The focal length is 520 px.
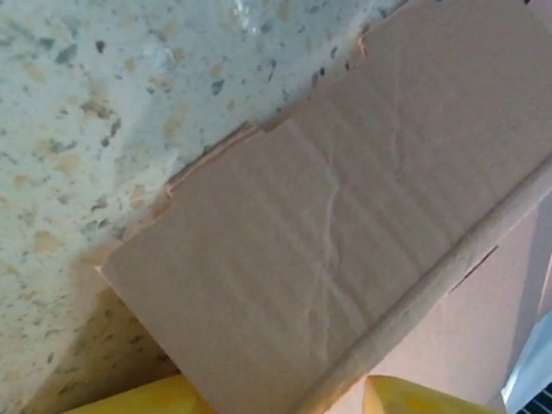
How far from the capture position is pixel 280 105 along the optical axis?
9.2 cm

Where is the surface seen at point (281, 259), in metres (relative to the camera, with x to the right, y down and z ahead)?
(0.001, 0.009, 0.086)

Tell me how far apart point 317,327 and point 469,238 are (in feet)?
0.10

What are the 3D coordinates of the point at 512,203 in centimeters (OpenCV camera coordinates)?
(4.4, -0.1, 9.4)

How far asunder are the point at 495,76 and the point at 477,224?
1.19 inches

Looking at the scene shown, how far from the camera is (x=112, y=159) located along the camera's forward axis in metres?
0.07

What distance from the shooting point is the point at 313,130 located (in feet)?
0.30

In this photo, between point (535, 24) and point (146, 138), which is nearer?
point (146, 138)

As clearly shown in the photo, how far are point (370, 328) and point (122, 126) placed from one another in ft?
0.17

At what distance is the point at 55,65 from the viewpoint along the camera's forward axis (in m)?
0.06

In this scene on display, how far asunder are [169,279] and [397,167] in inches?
1.74

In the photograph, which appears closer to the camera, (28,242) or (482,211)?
(28,242)

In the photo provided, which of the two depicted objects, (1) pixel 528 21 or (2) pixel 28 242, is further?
(1) pixel 528 21

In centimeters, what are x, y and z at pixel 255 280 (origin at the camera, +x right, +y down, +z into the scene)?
(-0.3, 1.2, 8.5)

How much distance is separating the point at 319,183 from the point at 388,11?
38 mm

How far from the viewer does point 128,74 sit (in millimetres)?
69

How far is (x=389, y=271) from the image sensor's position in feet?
0.29

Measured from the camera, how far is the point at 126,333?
9.3cm

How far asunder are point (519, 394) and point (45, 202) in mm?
411

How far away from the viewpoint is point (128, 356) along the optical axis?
97mm

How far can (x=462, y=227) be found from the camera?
0.09 metres
